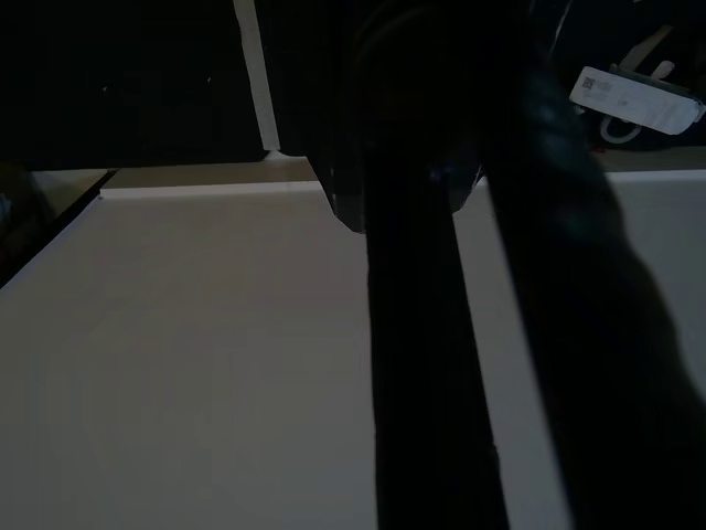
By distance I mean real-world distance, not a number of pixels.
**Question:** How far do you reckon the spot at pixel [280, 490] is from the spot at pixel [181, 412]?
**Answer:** 12 cm

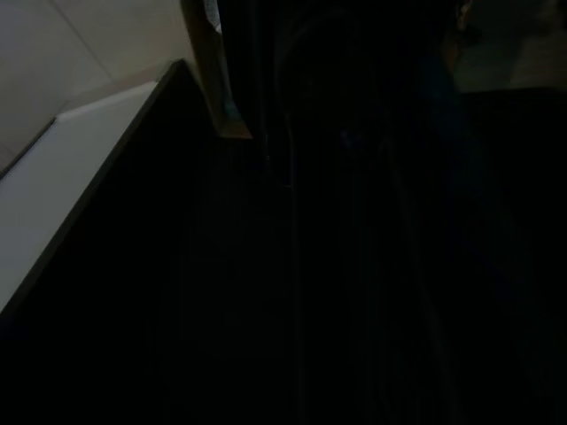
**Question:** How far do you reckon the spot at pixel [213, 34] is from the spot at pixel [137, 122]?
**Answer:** 19 cm

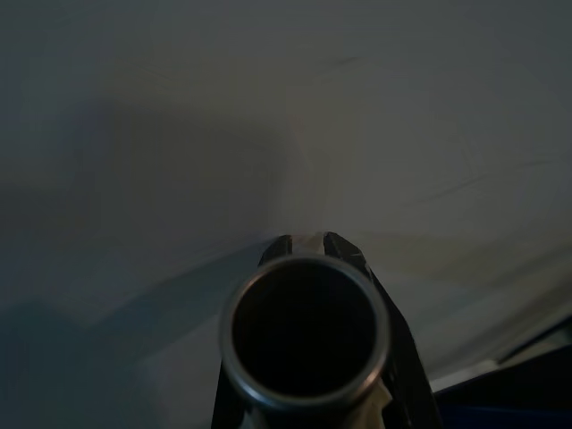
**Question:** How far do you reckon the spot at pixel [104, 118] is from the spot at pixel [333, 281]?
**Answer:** 6 cm

